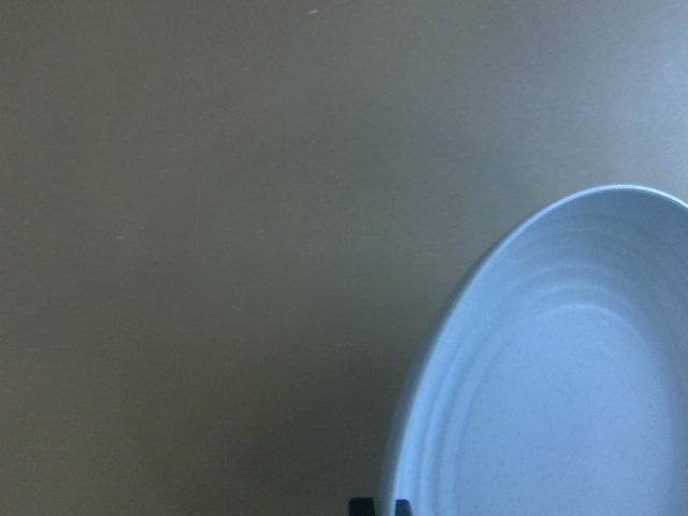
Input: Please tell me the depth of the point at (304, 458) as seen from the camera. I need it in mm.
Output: Approximately 236 mm.
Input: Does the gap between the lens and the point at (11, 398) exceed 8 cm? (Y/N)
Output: Y.
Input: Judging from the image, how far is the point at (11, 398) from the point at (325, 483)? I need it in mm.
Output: Approximately 140 mm.
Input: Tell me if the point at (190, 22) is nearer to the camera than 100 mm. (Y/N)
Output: N.
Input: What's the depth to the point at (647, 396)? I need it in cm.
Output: Approximately 21.2 cm.
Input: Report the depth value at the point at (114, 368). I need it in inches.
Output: Approximately 8.2 in.
